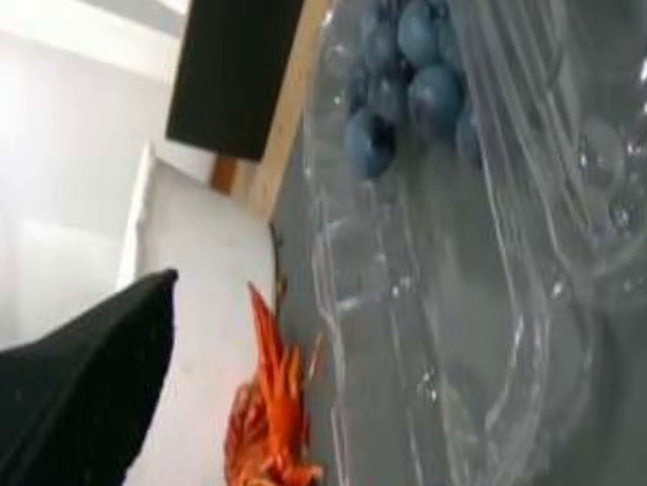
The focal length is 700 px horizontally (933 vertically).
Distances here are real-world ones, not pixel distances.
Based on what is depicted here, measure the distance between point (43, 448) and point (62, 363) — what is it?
0.01 m

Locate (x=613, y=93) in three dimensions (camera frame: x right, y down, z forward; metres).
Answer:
(0.070, -0.027, 0.163)

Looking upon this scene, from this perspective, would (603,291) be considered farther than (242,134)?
No

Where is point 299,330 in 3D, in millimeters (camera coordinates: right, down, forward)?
(-12, 37, 399)

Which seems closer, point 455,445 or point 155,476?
point 455,445

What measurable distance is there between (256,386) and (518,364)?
0.24 metres

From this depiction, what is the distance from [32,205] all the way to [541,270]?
705mm

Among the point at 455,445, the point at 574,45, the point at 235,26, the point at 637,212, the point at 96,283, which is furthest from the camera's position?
the point at 96,283

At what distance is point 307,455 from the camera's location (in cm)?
34.6

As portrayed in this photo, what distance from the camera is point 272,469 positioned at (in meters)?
0.36

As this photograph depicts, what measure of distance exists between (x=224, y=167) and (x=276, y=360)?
35.4cm

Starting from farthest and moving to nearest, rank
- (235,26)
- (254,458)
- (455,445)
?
1. (235,26)
2. (254,458)
3. (455,445)

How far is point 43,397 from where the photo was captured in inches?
3.49

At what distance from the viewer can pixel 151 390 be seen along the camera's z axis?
0.371ft

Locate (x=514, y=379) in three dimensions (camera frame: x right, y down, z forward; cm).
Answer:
(5.2, 2.8, 18.4)

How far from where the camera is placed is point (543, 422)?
17.0cm

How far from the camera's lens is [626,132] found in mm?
156

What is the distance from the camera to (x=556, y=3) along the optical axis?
0.630 ft

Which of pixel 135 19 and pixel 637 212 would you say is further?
pixel 135 19

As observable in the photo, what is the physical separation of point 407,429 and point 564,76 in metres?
0.11

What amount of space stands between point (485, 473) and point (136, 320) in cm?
11.3

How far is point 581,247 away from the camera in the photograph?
16.4cm

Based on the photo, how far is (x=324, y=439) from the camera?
0.33 metres
